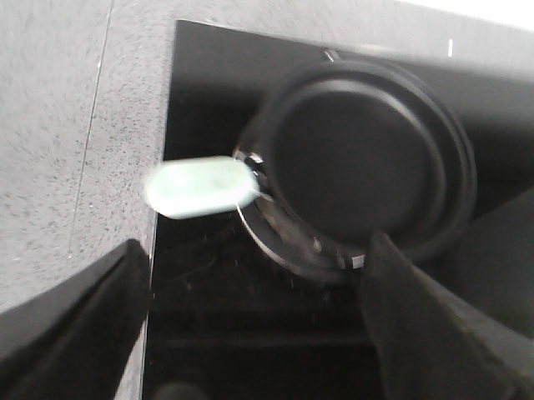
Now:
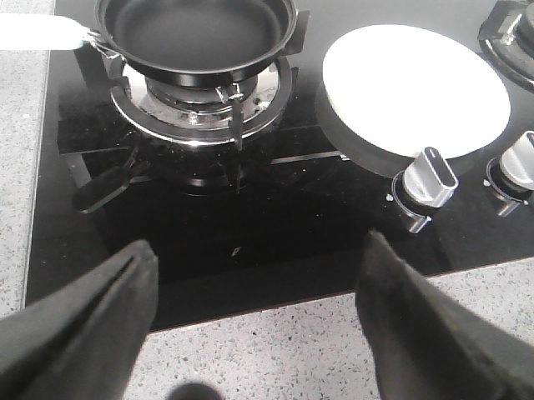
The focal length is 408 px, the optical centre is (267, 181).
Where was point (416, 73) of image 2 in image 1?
out of view
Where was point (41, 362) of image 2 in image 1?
on the gripper
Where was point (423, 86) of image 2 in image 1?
out of view
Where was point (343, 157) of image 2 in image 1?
hidden
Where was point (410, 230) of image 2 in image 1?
out of view
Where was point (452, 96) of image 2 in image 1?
out of view
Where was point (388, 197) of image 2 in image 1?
hidden
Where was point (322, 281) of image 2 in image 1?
out of view
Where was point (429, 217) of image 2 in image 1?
out of view
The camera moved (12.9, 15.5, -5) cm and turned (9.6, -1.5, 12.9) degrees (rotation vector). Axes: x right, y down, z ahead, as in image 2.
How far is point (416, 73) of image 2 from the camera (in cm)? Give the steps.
In image 1: out of view, so can't triangulate
Estimated depth ≈ 46.1 cm
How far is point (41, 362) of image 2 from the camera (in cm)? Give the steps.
In image 1: it moves with the camera, so can't triangulate
Estimated depth ≈ 6.3 cm
